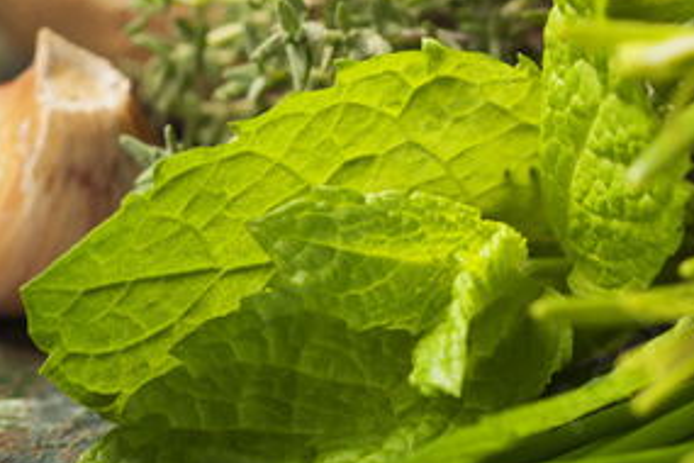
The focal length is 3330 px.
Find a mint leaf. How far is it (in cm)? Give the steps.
Location: (264, 171)
Edge pixels: (35, 337), (536, 74)
Span in pixels = √((536 − 35)² + (337 − 74)²) = 566 px
Actual span ≈ 4.7 cm
Distance from the camera = focal length × actual span / span in pixels = 3330 × 4.7 / 566 = 27.7 cm
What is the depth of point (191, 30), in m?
0.308
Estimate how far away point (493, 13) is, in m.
0.303
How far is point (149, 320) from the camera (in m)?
0.272
